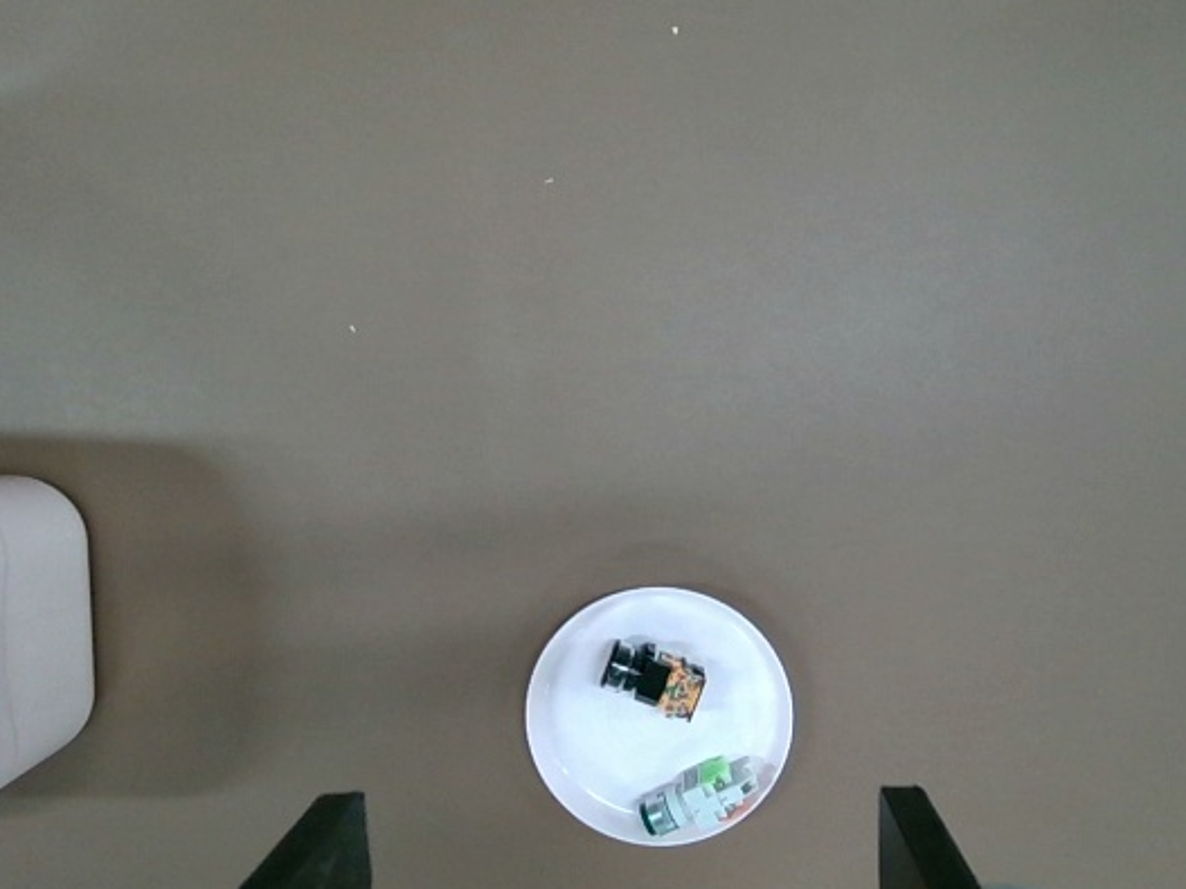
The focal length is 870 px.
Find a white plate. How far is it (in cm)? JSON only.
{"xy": [602, 746], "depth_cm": 61.4}
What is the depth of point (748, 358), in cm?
59.2
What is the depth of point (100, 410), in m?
0.602
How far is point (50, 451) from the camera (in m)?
0.605
